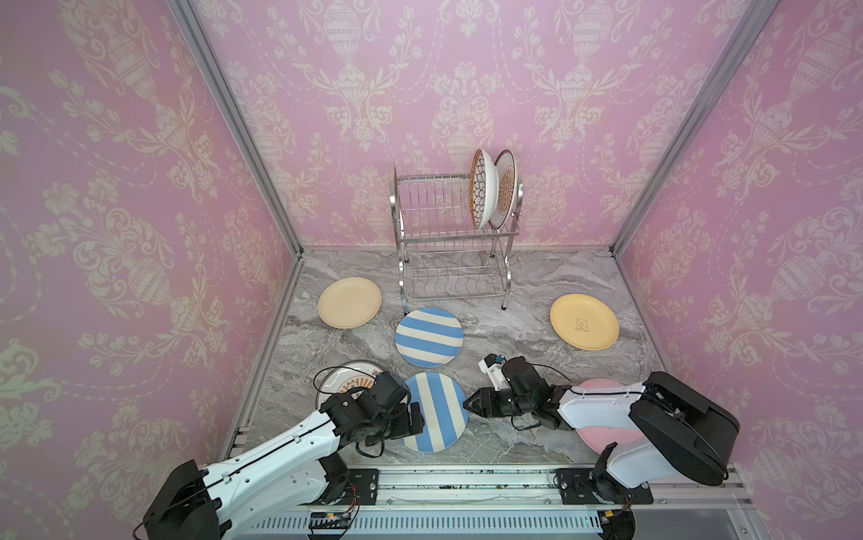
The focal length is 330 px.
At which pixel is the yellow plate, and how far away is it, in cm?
(582, 321), 103.2 cm
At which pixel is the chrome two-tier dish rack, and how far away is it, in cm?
(442, 254), 121.9 cm
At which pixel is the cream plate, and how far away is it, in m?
(344, 304), 1.071 m
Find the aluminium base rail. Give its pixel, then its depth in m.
(473, 503), 0.738 m
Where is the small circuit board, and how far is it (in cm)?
(319, 520), 74.7 cm
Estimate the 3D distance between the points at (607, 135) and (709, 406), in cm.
75.1
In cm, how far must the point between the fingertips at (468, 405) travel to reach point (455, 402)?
3.5
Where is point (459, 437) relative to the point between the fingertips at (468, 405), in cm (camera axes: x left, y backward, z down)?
2.6, 4.2, 6.2
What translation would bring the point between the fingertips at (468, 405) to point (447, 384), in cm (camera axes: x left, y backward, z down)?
5.2, -5.3, -3.7
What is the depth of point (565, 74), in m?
0.819
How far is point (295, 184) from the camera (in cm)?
106.8
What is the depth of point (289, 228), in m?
1.190
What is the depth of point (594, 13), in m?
0.722
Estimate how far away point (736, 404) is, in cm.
77.5
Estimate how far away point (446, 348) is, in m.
0.970
